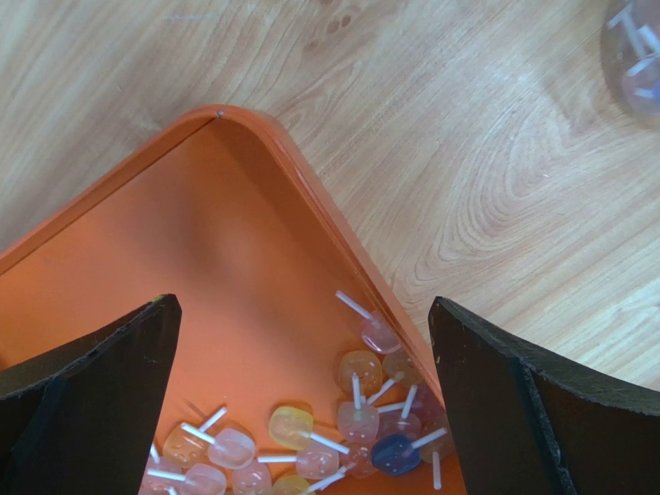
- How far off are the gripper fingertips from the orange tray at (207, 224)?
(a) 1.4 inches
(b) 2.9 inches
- b
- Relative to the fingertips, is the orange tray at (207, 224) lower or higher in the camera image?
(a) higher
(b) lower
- a
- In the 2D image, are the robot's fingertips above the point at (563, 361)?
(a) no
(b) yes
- b
